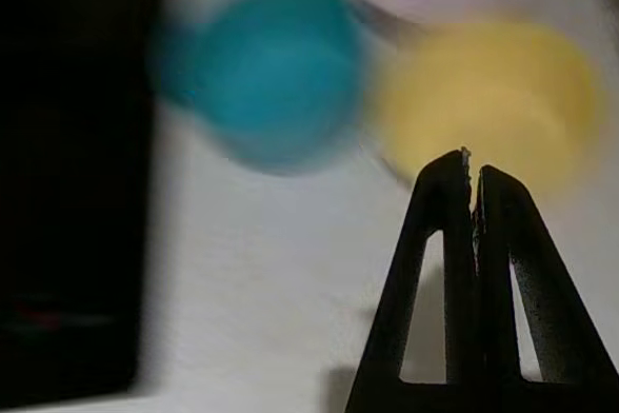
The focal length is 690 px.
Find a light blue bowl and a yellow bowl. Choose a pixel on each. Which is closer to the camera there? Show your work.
Light blue bowl: pixel (273, 64), depth ~ 45.5 cm
Yellow bowl: pixel (487, 91), depth ~ 41.4 cm
Comparison: 41.4 < 45.5
Answer: yellow bowl
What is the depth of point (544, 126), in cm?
40.6
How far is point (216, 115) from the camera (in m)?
0.439
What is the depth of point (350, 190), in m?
0.401
